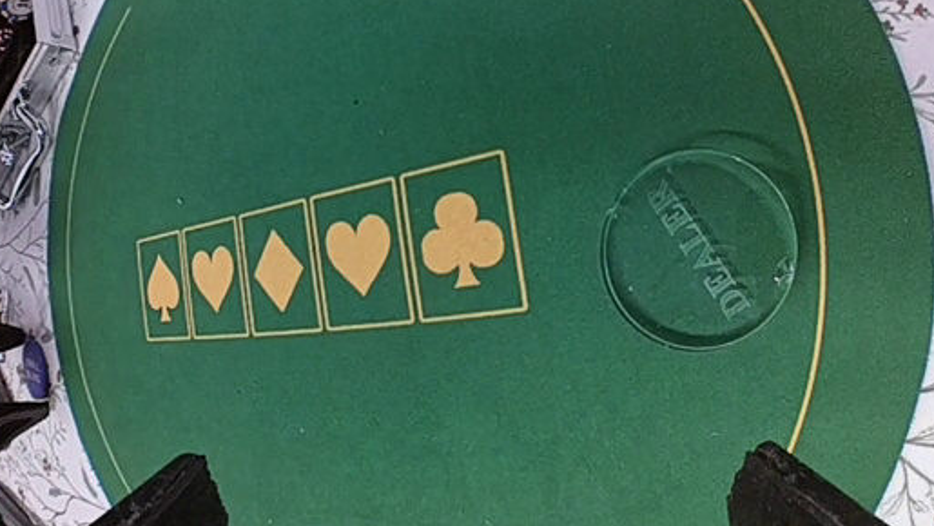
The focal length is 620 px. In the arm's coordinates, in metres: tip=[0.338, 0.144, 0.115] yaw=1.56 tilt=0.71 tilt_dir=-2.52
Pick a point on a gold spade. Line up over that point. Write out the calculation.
Gold spade: at (162, 283)
Where the gripper would land: (627, 371)
Offset right in the image ≈ -0.237 m
Offset up in the image ≈ 0.023 m
Image right, in the arm's axes = (cos(yaw), sin(yaw)) = (cos(1.56), sin(1.56)) = (0.011, 1.000)
Image up, in the arm's axes = (-sin(yaw), cos(yaw)) = (-1.000, 0.011)
Move = offset right × image right + offset up × image up = -0.237 × (0.011, 1.000) + 0.023 × (-1.000, 0.011) = (-0.026, -0.237) m
New position = tip + move = (0.338, 0.144) + (-0.026, -0.237) = (0.312, -0.093) m
Distance to move = √((-0.026)² + (-0.237)²) = 0.238 m
Lined up before the move (within 0.02 m)? 0.238 ≥ 0.02, so no
